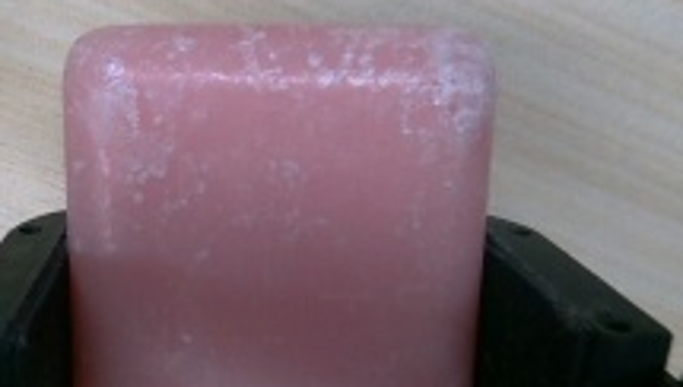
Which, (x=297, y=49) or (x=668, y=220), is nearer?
(x=297, y=49)

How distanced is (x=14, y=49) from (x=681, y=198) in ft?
0.425

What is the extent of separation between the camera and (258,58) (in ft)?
0.249

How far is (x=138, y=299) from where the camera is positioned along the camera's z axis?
0.076 m

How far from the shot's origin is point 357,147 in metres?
0.077

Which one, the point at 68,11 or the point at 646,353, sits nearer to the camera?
the point at 646,353

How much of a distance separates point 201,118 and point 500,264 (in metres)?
0.041

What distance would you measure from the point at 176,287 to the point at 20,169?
7.1cm

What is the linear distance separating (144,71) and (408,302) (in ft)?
0.129

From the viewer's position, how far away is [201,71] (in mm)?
74

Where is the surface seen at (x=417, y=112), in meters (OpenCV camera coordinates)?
(0.008, -0.009, 0.078)

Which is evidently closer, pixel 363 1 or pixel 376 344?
pixel 376 344

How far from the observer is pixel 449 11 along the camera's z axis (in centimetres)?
13.4

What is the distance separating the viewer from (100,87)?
0.240 feet

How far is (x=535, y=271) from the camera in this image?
0.278 ft

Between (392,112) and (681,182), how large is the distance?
0.282ft

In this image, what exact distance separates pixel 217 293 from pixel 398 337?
0.070 ft

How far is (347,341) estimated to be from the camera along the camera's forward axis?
0.080 metres

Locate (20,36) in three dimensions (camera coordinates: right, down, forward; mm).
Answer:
(-62, -31, 126)

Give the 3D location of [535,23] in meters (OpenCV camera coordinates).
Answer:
(0.034, -0.031, 0.136)

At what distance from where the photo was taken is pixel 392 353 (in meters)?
0.081
